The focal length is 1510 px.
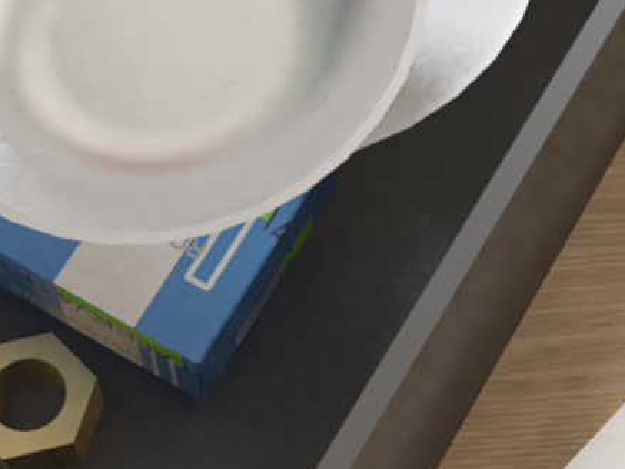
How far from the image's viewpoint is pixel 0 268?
453mm

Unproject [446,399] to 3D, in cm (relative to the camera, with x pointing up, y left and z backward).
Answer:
(-4.6, -3.7, -41.5)

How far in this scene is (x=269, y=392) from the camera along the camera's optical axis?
1.625ft

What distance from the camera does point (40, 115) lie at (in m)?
0.421

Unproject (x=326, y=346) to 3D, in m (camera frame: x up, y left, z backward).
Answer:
(-0.038, -0.005, -0.503)

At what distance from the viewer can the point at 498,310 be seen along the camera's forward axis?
42.8 cm

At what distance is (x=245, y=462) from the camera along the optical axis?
1.588 ft

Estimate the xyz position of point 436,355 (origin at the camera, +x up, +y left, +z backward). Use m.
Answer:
(-0.028, -0.029, -0.351)

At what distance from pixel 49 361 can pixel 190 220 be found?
11.6 cm

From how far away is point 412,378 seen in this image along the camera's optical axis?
33.1 cm

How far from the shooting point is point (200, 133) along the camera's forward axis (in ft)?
1.366

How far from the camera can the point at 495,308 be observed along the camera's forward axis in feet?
1.370

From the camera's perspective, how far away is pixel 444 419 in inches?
17.06
